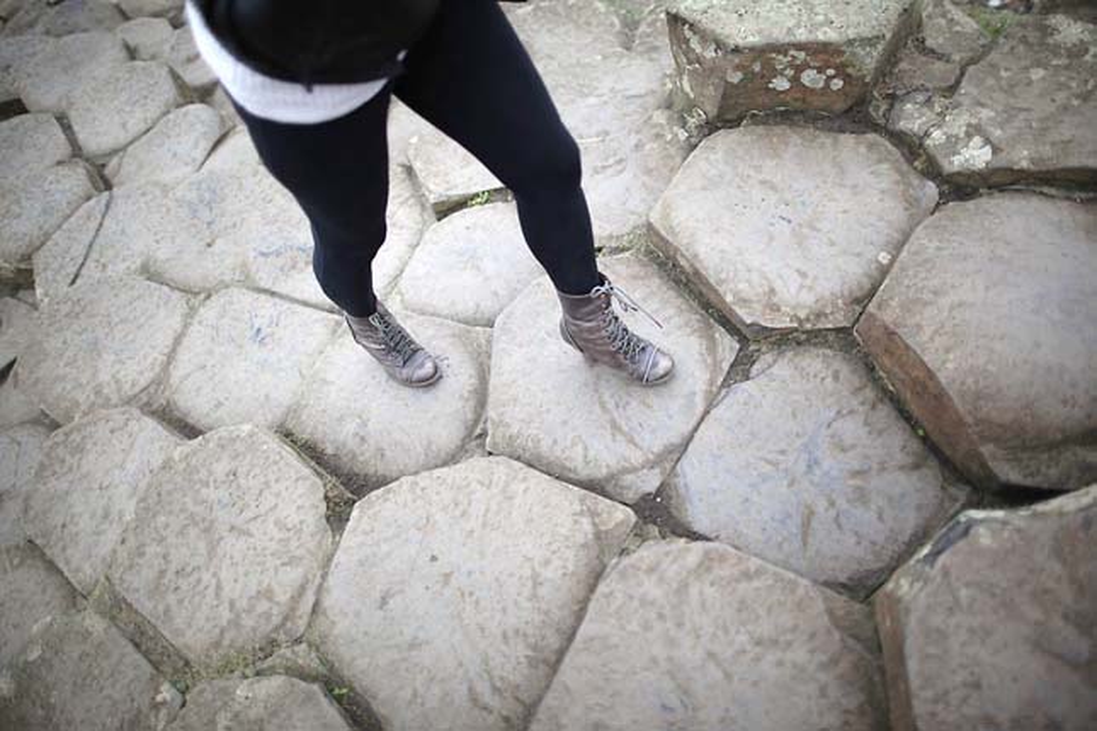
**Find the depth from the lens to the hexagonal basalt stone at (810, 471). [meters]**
~1.27 m

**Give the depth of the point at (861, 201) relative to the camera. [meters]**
~1.47 m

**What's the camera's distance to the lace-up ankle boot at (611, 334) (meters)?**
~1.32 m

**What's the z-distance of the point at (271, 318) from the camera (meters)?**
~1.65 m

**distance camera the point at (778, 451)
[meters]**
~1.30 m

